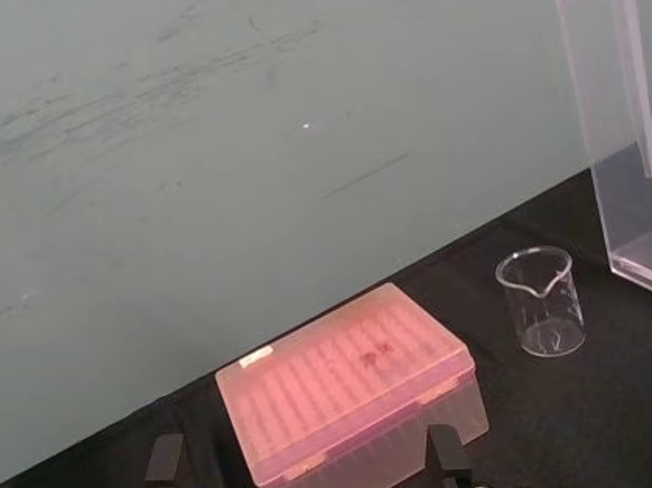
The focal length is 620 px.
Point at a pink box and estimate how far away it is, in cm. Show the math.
Location: (350, 397)
Endpoints: (246, 462), (464, 344)
Size in the image = √((464 - 246)² + (462 - 344)²) = 248 px
Physical size ≈ 11.7 cm
Depth = focal length · physical size / size in the image = 620 · 11.7 / 248 = 29.2 cm
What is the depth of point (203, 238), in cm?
67.2
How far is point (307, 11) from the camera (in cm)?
63.3
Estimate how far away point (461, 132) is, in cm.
73.1
